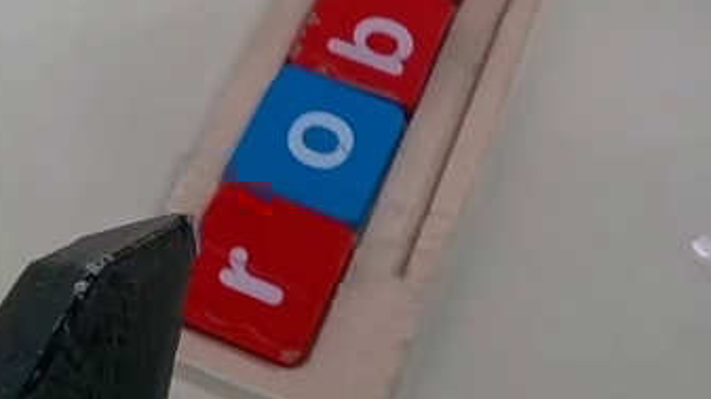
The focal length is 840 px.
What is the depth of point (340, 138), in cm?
18.2
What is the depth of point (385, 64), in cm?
18.9
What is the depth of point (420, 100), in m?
0.192
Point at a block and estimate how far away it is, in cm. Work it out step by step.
Pixel: (319, 138)
Edge pixels: (251, 118), (384, 171)
Span in the image = sqrt((384 - 251)^2 + (171 - 118)^2) = 143 px
True span: about 3.1 cm
Depth = focal length * true span / span in the image = 840 * 3.1 / 143 = 18.2 cm
